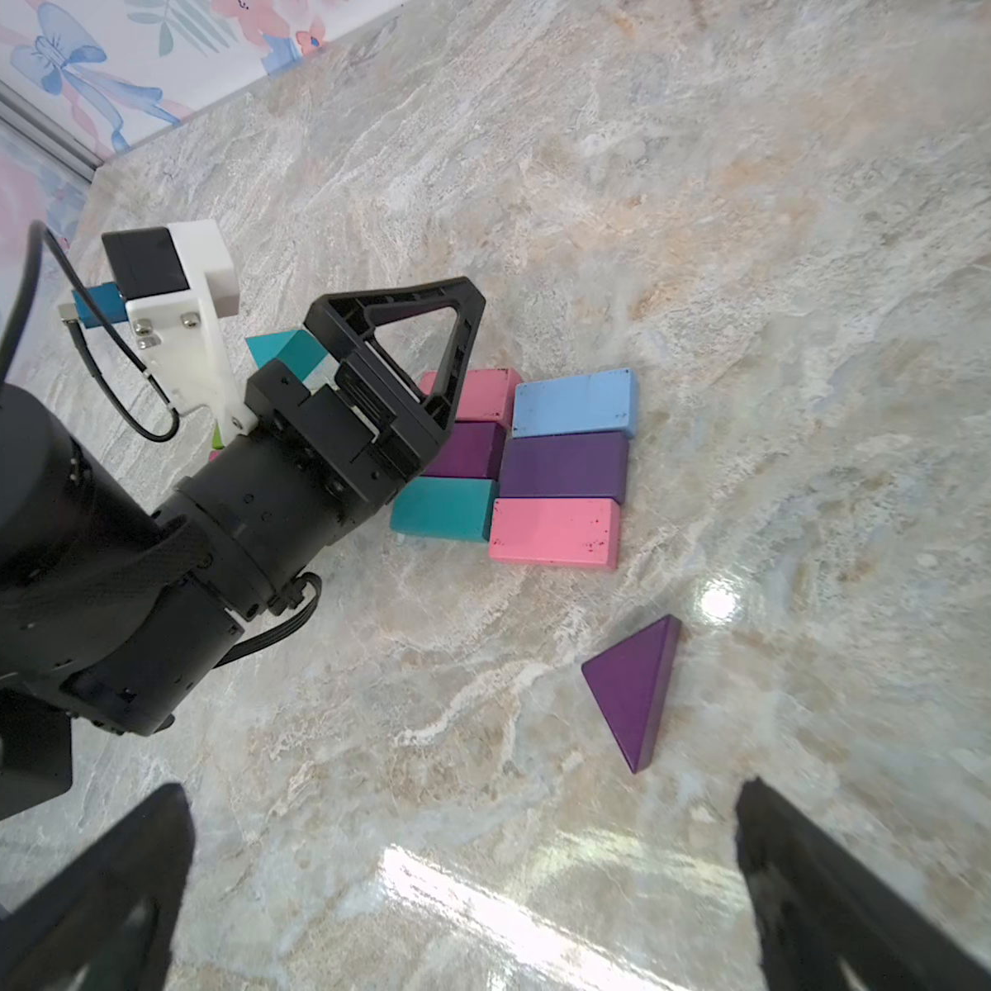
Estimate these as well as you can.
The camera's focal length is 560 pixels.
Is the tool tip closer to the pink block at pixel (542, 531) or the purple rectangular block at pixel (471, 452)?
A: the purple rectangular block B: the pink block

B

